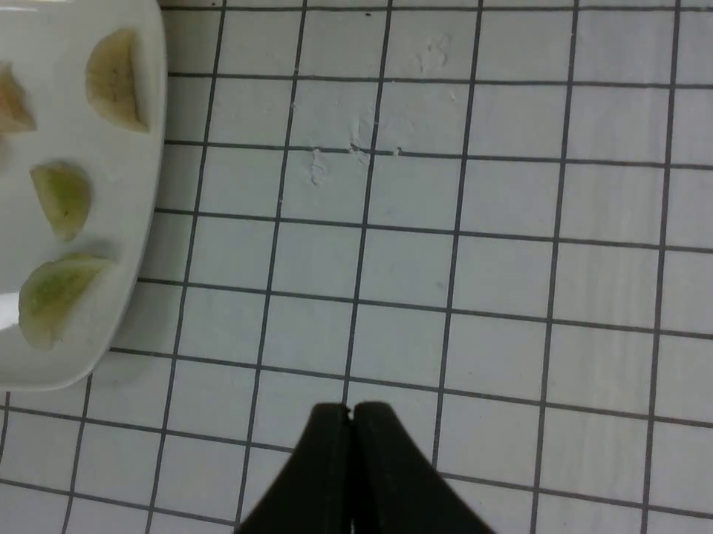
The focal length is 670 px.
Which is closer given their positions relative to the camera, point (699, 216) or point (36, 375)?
point (699, 216)

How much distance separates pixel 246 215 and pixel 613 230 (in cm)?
18.6

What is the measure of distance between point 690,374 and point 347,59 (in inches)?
9.08

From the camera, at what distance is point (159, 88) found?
36.6cm

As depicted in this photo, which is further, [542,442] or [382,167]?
[382,167]

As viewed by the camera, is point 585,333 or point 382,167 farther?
point 382,167

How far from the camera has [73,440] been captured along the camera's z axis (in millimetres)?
362

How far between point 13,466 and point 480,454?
253mm

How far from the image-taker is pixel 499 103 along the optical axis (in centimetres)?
34.9

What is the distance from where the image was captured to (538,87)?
34.6 cm

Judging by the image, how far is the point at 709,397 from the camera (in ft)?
1.021

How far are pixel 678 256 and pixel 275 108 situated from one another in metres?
0.216

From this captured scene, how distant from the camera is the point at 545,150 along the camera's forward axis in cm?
34.1

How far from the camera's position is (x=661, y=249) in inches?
12.78

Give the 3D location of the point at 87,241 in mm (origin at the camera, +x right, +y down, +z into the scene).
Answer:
(-151, -14, 374)

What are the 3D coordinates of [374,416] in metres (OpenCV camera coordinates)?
(0.003, 0.024, 0.108)

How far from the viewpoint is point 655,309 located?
32.1 cm

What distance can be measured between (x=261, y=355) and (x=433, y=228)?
0.111m

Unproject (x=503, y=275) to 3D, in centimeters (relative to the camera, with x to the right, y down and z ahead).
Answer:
(7.2, 0.4, 33.5)

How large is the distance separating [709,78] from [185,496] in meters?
0.332

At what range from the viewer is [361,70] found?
364mm
